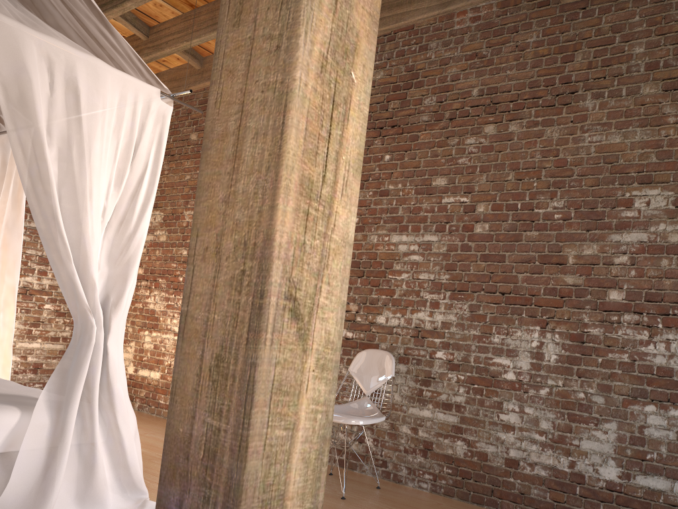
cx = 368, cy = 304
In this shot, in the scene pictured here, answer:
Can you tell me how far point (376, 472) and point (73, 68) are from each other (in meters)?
2.82

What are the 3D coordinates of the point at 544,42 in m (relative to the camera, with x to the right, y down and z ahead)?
(1.12, -1.68, 3.73)

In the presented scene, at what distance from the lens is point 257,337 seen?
125 cm

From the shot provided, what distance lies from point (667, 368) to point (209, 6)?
4260 mm

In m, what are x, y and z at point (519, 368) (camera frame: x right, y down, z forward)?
(0.94, 0.39, 3.61)

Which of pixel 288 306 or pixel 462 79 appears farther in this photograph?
pixel 462 79

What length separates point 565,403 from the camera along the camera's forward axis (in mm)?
3431

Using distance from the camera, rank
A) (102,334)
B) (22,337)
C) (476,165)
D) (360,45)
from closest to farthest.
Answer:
(360,45), (102,334), (476,165), (22,337)

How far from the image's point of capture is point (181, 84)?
226 inches

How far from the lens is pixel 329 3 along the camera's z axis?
134 cm

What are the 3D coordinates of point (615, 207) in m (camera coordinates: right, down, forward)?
(1.43, -0.56, 3.39)

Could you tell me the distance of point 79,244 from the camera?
8.69 ft

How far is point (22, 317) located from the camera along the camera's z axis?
579cm

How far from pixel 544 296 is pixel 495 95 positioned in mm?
1405

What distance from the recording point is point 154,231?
19.2 feet

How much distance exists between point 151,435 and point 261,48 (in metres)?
4.01

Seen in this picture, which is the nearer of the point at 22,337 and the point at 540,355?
the point at 540,355

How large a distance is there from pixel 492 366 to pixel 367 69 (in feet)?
8.41

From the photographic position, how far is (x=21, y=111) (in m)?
2.40

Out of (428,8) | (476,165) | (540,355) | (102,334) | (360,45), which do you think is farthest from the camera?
(428,8)

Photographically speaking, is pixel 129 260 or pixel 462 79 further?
pixel 462 79

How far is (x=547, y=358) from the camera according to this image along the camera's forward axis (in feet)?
11.5

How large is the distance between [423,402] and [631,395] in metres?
1.31
